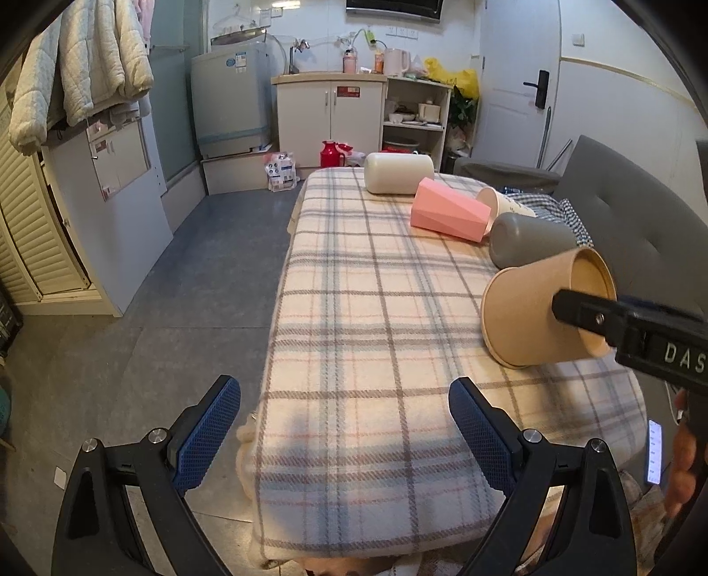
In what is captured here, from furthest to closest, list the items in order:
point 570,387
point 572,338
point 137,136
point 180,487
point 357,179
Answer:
point 137,136 > point 357,179 > point 570,387 > point 572,338 > point 180,487

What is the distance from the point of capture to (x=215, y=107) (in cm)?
126.8

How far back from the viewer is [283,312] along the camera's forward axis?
230 millimetres

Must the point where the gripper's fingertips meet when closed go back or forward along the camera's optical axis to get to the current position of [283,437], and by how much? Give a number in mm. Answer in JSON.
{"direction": "forward", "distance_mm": 24}

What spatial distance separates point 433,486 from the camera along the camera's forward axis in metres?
0.132

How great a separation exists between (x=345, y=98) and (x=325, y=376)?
183.4 centimetres

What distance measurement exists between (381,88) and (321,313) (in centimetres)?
181.7

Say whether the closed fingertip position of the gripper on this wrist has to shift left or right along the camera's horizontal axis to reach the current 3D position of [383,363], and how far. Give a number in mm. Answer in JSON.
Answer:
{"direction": "right", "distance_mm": 29}

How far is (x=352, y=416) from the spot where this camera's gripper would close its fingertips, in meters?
0.054

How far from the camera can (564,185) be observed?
825 millimetres

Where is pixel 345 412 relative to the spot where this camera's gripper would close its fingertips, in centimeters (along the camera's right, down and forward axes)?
(0.2, 3.7, 3.8)

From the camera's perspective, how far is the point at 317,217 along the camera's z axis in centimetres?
34.8

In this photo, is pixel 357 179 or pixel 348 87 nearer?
pixel 357 179

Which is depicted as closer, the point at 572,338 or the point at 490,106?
the point at 572,338

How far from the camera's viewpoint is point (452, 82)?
137.3 centimetres

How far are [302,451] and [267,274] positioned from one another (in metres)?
0.994

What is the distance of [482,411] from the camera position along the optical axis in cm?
8.2

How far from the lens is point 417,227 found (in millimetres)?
341

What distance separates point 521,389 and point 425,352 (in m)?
0.089

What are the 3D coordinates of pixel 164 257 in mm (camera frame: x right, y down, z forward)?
(-913, -231, 1161)

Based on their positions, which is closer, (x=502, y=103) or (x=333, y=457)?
(x=333, y=457)

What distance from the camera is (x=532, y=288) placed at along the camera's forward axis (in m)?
0.148

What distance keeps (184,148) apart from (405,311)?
183.1cm

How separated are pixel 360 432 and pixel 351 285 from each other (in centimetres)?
13.8

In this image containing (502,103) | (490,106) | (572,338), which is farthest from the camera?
(490,106)

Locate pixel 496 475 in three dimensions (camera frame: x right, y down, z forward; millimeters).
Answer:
(48, 55, 64)

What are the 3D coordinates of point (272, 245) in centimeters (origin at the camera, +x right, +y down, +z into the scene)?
(-33.2, -27.0, 122.6)
